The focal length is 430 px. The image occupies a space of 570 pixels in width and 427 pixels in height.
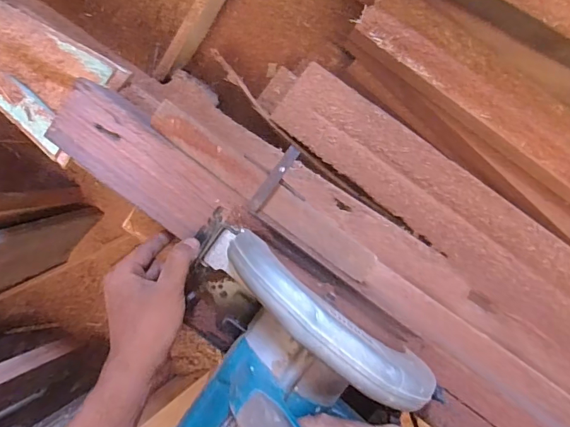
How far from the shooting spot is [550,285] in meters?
0.627

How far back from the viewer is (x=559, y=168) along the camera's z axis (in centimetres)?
64.2

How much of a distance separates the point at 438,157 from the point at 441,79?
0.118 meters

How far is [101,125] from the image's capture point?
0.423 meters

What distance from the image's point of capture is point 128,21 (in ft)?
3.441

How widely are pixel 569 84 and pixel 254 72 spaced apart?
0.531 m

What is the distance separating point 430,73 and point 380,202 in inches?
8.24

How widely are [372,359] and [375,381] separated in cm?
1.5

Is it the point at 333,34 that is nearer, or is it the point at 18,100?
the point at 18,100

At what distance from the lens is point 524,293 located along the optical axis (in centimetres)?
63.7

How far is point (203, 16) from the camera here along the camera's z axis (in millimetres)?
673

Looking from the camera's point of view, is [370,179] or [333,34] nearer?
[370,179]

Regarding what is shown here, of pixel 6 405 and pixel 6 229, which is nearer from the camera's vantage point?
pixel 6 229

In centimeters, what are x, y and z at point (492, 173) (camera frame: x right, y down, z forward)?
(34.2, -7.0, 71.1)

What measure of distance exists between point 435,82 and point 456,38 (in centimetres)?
8.3

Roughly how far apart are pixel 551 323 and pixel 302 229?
43.2 cm

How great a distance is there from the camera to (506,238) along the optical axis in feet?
2.077

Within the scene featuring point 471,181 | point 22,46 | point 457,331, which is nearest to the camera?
point 22,46

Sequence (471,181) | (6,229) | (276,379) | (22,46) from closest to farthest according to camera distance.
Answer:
(276,379), (22,46), (471,181), (6,229)

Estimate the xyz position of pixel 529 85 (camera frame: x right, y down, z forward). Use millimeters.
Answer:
(374, -199, 649)

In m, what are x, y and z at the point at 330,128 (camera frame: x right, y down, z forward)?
(0.068, -0.129, 0.635)

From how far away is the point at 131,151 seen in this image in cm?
42.6

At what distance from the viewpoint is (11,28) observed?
485mm
